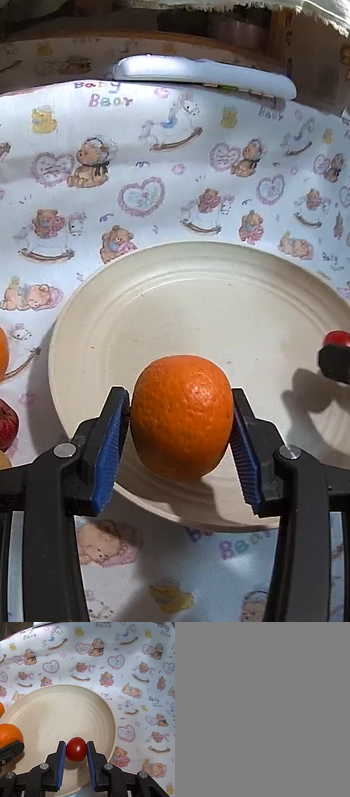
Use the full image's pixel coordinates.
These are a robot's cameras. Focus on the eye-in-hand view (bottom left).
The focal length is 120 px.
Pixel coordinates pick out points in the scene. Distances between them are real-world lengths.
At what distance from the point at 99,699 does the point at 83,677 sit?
0.255 feet

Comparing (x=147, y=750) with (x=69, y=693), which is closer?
(x=147, y=750)

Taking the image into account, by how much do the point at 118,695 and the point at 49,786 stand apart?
0.691 feet

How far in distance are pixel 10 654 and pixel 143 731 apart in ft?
0.96

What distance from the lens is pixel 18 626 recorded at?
0.22 metres

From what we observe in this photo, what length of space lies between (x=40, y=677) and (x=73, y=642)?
0.347ft

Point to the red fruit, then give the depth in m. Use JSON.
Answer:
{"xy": [76, 751], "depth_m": 0.106}

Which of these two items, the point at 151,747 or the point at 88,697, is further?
the point at 88,697

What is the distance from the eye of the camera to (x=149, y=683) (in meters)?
0.23

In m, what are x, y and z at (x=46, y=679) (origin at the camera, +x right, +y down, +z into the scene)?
(-0.089, -0.068, 0.236)

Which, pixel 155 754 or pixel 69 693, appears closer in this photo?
pixel 155 754

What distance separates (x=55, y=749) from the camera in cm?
15.1

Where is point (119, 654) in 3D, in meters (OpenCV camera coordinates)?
(0.064, -0.107, 0.202)

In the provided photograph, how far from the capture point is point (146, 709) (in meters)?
0.22

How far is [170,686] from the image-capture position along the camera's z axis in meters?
0.23

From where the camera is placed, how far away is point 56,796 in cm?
8.8

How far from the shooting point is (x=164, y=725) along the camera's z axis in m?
0.19

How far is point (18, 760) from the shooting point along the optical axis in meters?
0.14
